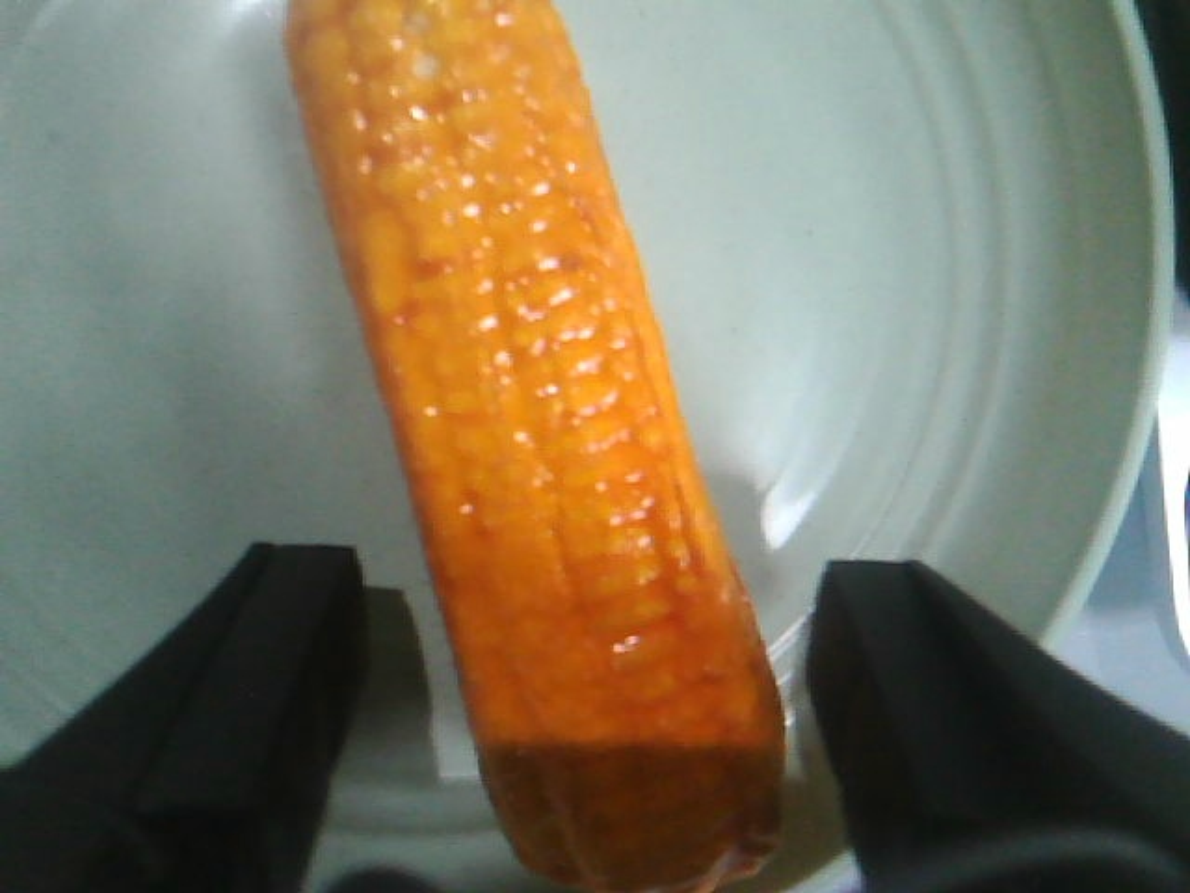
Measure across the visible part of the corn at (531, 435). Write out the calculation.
True size ≈ 3.3 cm
Opposite edges: (405, 471), (676, 396)
Size in the image = √((676 − 405)² + (471 − 396)²) = 281 px
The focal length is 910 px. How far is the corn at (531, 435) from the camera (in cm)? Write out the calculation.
Distance from the camera = focal length × true size ÷ size in the image = 910 × 3.3 ÷ 281 = 10.7 cm
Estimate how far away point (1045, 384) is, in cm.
13.9
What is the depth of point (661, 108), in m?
0.142
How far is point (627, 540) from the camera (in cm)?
10.2
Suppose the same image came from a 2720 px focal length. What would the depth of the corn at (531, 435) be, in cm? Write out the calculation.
Distance from the camera = focal length × true size ÷ size in the image = 2720 × 3.3 ÷ 281 = 31.9 cm
